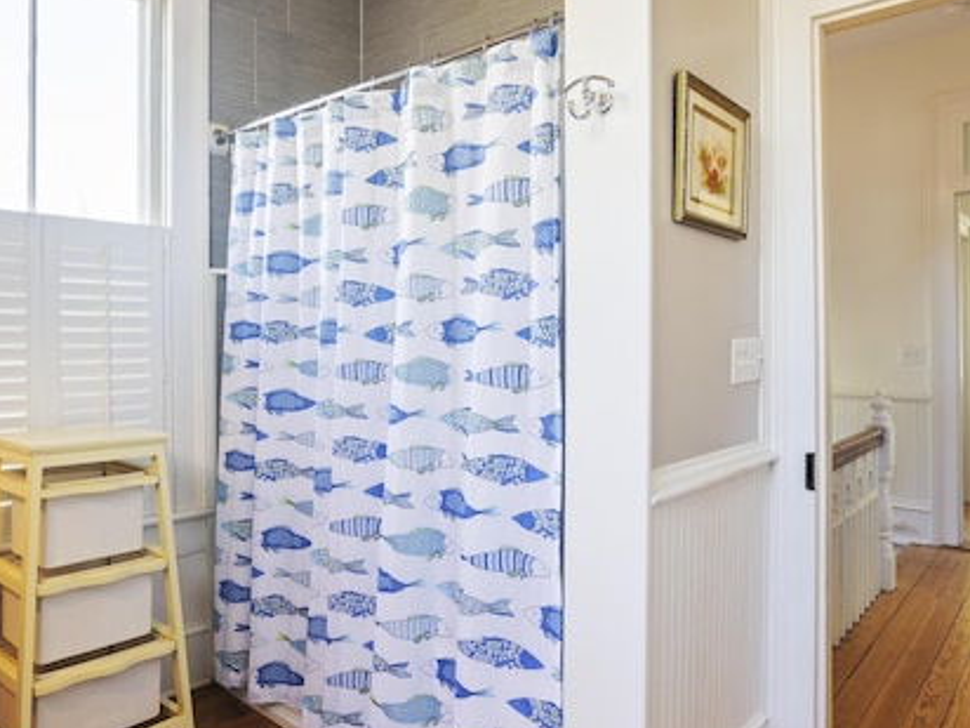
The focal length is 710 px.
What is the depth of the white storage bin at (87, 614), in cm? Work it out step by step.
Edge pixels: (1, 629), (153, 613)
Actual size ≈ 39.4 cm
Apparent size = √((153 - 1)² + (629 - 613)²) = 153 px
Depth = focal length × actual size / apparent size = 710 × 39.4 / 153 = 182.8 cm
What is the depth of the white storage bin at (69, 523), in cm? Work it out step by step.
Edge pixels: (10, 538), (144, 522)
Actual size ≈ 34.5 cm
Apparent size = √((144 - 10)² + (538 - 522)²) = 135 px
Depth = focal length × actual size / apparent size = 710 × 34.5 / 135 = 181.4 cm
